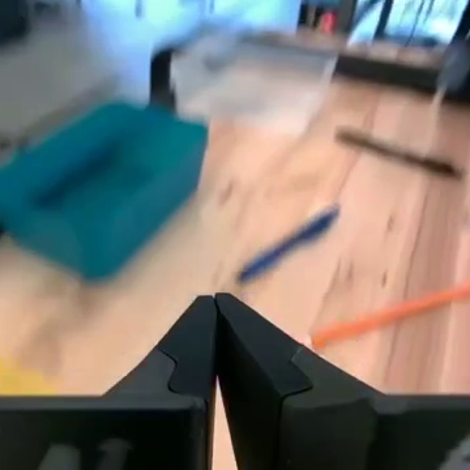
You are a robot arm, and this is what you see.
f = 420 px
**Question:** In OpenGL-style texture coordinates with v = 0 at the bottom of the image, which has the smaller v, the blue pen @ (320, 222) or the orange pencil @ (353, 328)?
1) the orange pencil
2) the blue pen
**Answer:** 1

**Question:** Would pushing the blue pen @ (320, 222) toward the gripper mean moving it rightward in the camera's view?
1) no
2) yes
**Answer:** 1

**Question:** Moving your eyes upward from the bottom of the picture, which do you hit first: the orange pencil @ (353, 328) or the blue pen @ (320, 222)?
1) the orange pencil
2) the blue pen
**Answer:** 1

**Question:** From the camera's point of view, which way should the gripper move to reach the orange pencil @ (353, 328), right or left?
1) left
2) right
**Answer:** 2

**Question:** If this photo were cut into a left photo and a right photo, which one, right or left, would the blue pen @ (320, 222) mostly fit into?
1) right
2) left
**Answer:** 1

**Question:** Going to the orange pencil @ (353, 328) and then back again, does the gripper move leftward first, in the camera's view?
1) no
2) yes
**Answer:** 1

